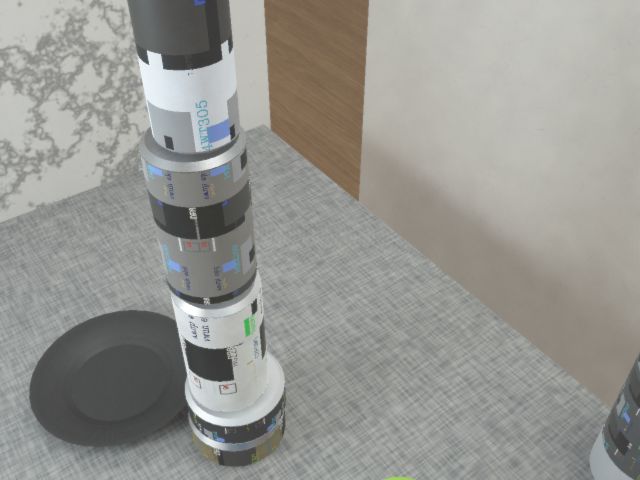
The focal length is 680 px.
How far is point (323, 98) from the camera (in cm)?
264.6
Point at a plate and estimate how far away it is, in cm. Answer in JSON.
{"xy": [110, 379], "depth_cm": 66.2}
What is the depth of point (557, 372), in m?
0.675
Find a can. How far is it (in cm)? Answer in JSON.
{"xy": [202, 219], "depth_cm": 42.4}
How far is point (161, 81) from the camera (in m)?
0.370
